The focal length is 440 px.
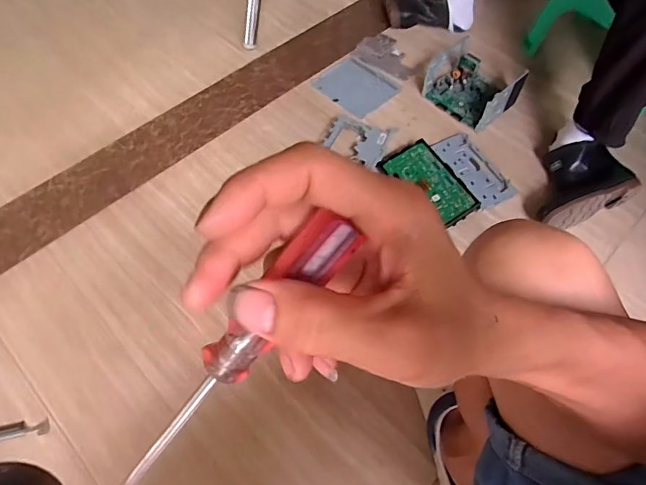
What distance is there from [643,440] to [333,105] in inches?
35.51

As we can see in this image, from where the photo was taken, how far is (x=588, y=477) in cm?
30.0

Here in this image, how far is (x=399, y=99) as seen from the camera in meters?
1.082

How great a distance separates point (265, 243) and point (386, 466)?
0.614 metres

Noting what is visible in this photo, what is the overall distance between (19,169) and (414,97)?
91.5 centimetres

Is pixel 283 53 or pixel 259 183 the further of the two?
pixel 283 53

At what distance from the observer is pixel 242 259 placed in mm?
175

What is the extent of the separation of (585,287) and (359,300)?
0.245m

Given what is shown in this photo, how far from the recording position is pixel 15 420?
70.4cm

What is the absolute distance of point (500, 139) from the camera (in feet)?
3.453

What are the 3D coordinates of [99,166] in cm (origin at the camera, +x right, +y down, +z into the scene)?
(-49.2, -16.8, 98.2)

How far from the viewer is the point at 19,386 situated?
0.728 metres

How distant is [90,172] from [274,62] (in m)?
0.523

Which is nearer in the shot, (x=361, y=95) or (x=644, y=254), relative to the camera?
(x=644, y=254)

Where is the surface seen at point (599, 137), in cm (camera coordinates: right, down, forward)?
(50.7, -19.2, 79.6)

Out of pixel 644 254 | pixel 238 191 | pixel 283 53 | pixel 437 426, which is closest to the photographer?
pixel 238 191

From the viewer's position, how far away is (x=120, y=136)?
1.019 m

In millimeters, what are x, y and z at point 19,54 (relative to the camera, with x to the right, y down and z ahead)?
(-785, -486, 1165)

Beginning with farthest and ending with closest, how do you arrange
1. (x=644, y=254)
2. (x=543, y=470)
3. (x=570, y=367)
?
1. (x=644, y=254)
2. (x=543, y=470)
3. (x=570, y=367)

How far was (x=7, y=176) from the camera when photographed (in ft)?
3.157

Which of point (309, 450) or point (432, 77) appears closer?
point (309, 450)

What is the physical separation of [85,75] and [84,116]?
0.492 feet

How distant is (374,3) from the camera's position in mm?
1266
